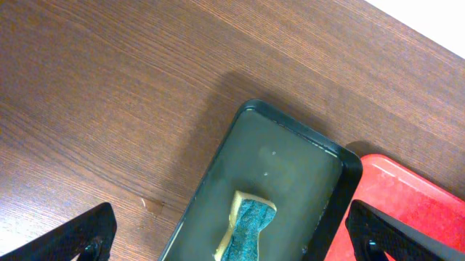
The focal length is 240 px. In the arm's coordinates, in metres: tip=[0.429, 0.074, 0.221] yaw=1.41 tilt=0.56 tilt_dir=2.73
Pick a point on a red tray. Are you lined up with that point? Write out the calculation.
Red tray: at (393, 188)
Going straight down, the gripper lands at: (207, 170)
Error right in the image ≈ 0.286 m
Error up in the image ≈ -0.032 m
Image right, in the arm's axes = (cos(yaw), sin(yaw)) = (cos(1.41), sin(1.41)) = (0.160, 0.987)
Image up, in the arm's axes = (-sin(yaw), cos(yaw)) = (-0.987, 0.160)
Move = error right · image right + error up · image up = 0.286 · (0.160, 0.987) + (-0.032) · (-0.987, 0.160) = (0.077, 0.277) m
New position = tip + move = (0.429, 0.074) + (0.077, 0.277) = (0.506, 0.351) m
Distance to move = √(0.077² + 0.277²) = 0.288 m
Lined up (within 0.02 m)? 0.288 ≥ 0.02, so no
